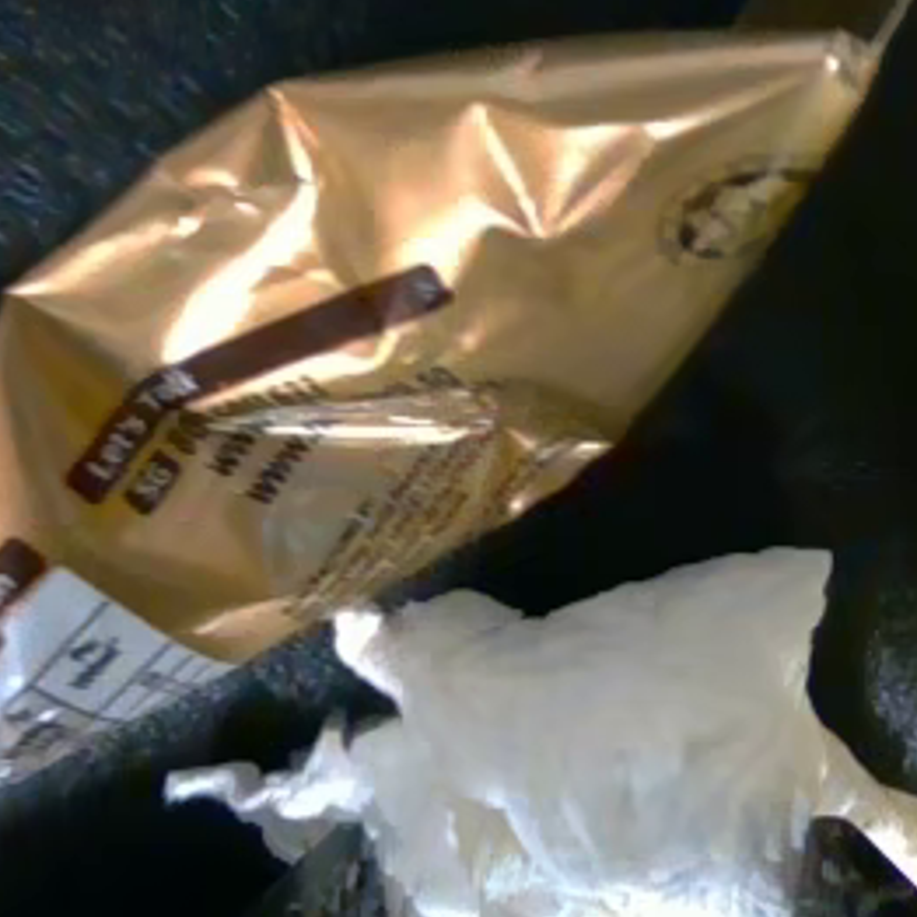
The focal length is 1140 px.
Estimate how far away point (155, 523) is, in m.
0.078
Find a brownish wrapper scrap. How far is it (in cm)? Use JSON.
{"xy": [369, 320], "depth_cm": 7.2}
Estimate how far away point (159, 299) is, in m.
0.072
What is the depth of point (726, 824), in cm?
10.1
